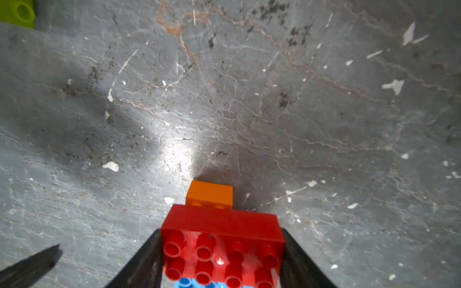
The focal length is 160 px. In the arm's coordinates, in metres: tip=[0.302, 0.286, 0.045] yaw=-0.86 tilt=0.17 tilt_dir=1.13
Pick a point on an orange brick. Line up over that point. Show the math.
Orange brick: pixel (209, 195)
Spot straight below the gripper: (223, 236)
Error right in the picture ≈ -0.011 m
Error up in the picture ≈ 0.013 m
Picture right, in the arm's axes = (cos(yaw), sin(yaw)) = (cos(-0.86), sin(-0.86)) = (0.652, -0.758)
Picture up, in the arm's axes = (-sin(yaw), cos(yaw)) = (0.758, 0.652)
Move = error right × picture right + error up × picture up = -0.011 × (0.652, -0.758) + 0.013 × (0.758, 0.652) = (0.003, 0.017) m
Target = tip + move = (0.302, 0.286) + (0.003, 0.017) = (0.305, 0.303) m
Distance to move = √(0.003² + 0.017²) = 0.017 m
Lined up already (within 0.02 m)? 0.017 < 0.02, so yes
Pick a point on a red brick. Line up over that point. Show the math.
Red brick: pixel (221, 244)
Spot straight below the gripper: (223, 236)
Error right in the picture ≈ 0.000 m
Error up in the picture ≈ 0.006 m, ignoring height (the point only appears below the landing spot because of the viewpoint)
Picture right, in the arm's axes = (cos(yaw), sin(yaw)) = (cos(-0.86), sin(-0.86)) = (0.652, -0.758)
Picture up, in the arm's axes = (-sin(yaw), cos(yaw)) = (0.758, 0.652)
Move = error right × picture right + error up × picture up = 0.000 × (0.652, -0.758) + 0.006 × (0.758, 0.652) = (0.005, 0.004) m
Target = tip + move = (0.302, 0.286) + (0.005, 0.004) = (0.307, 0.290) m
Distance to move = √(0.005² + 0.004²) = 0.006 m
Lined up already (within 0.02 m)? 0.006 < 0.02, so yes
